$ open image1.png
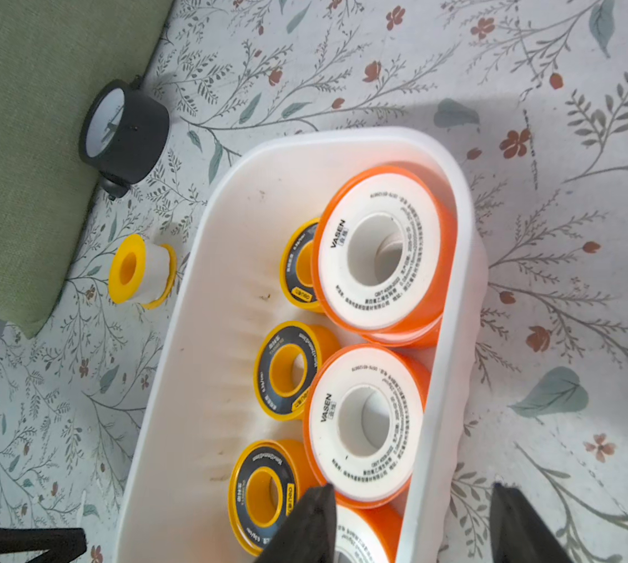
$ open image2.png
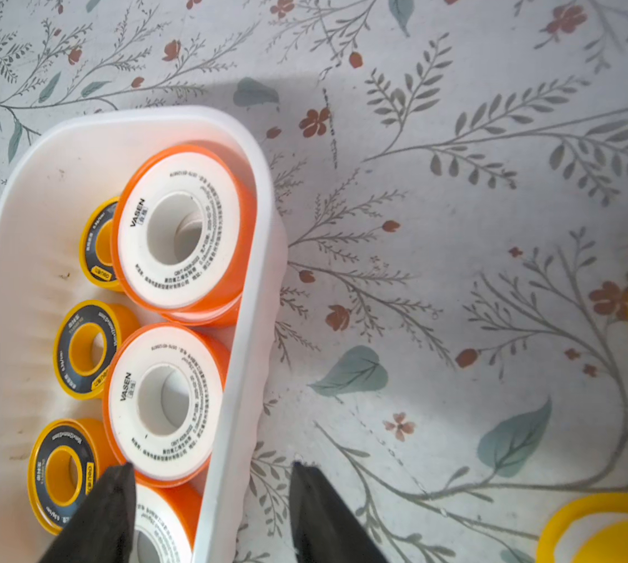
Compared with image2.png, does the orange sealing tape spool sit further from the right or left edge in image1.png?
left
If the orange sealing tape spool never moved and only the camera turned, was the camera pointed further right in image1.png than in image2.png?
no
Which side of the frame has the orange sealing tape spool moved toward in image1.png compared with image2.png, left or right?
right
